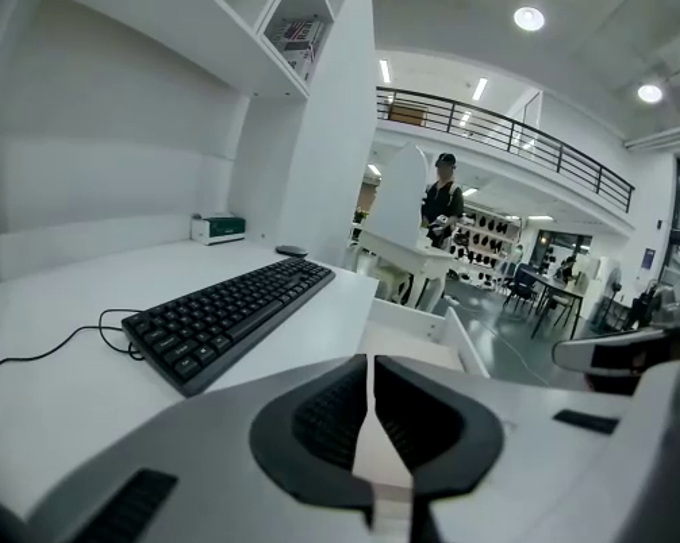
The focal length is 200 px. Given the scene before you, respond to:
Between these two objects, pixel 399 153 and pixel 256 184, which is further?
pixel 399 153

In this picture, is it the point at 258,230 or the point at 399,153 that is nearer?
the point at 258,230

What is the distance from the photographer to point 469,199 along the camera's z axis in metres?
4.55

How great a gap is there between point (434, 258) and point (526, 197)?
4.19 meters

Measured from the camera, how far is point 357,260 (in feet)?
7.62

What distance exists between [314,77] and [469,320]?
2.89 metres

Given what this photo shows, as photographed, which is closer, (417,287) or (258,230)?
(258,230)

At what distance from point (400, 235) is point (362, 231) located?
1.901 ft

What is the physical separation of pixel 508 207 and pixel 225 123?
19.386ft

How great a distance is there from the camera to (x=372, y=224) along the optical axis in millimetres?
1954

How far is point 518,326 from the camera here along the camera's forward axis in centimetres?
236.4

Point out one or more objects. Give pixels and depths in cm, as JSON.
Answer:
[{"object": "keyboard", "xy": [230, 316], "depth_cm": 26.5}]

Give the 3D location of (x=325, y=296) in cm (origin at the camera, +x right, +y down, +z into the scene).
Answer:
(-3.2, 5.4, 44.3)

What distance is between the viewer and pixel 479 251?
368.1cm

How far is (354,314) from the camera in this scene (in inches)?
15.71

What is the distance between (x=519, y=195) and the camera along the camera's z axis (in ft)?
11.02

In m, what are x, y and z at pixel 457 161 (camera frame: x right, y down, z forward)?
(2.263, -2.160, 3.241)

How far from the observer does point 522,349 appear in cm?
179.7
